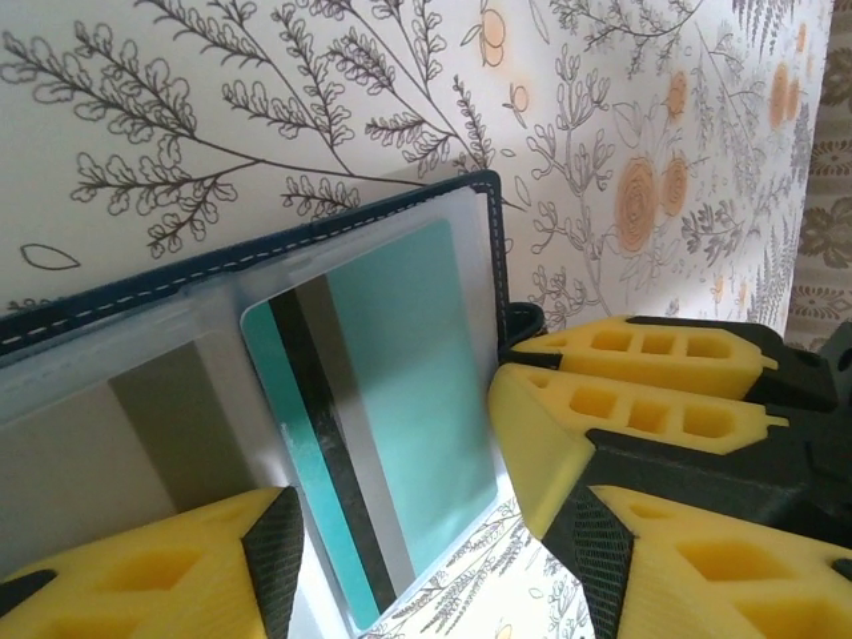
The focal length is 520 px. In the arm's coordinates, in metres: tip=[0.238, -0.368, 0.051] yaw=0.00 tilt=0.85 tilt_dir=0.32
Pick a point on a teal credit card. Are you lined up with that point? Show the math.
Teal credit card: at (362, 352)
Going straight down, the gripper lands at: (356, 467)
Offset right in the image ≈ 0.003 m
Offset up in the image ≈ 0.025 m
Image right, in the arm's axes = (cos(yaw), sin(yaw)) = (cos(0.00), sin(0.00)) = (1.000, 0.000)
Image up, in the arm's axes = (-sin(yaw), cos(yaw)) = (0.000, 1.000)
Move = offset right × image right + offset up × image up = 0.003 × (1.000, 0.000) + 0.025 × (0.000, 1.000) = (0.003, 0.025) m
Target = tip + move = (0.238, -0.368) + (0.003, 0.025) = (0.241, -0.343) m
Distance to move = √(0.003² + 0.025²) = 0.025 m
Lined up (within 0.02 m)? 0.025 ≥ 0.02, so no
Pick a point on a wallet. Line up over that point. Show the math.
Wallet: at (317, 356)
Going straight down, the gripper lands at: (356, 467)
Offset right in the image ≈ -0.008 m
Offset up in the image ≈ 0.026 m
Image right, in the arm's axes = (cos(yaw), sin(yaw)) = (cos(0.00), sin(0.00)) = (1.000, 0.000)
Image up, in the arm's axes = (-sin(yaw), cos(yaw)) = (0.000, 1.000)
Move = offset right × image right + offset up × image up = -0.008 × (1.000, 0.000) + 0.026 × (0.000, 1.000) = (-0.008, 0.026) m
Target = tip + move = (0.238, -0.368) + (-0.008, 0.026) = (0.230, -0.342) m
Distance to move = √((-0.008)² + 0.026²) = 0.027 m
Lined up before the move (within 0.02 m)? 0.027 ≥ 0.02, so no
